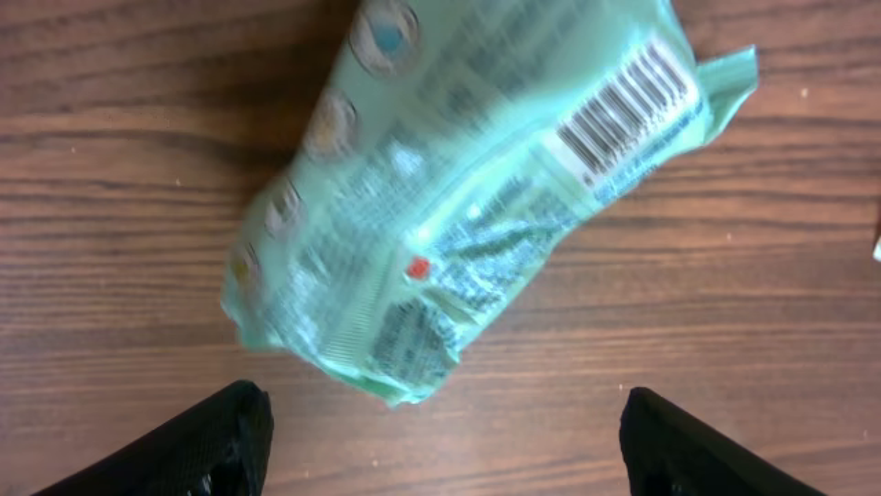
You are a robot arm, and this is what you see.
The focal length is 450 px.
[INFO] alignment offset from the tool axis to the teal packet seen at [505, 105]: 13 mm right, then 59 mm up
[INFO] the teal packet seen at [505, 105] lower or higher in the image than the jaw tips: higher
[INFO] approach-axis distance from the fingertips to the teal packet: 18 mm
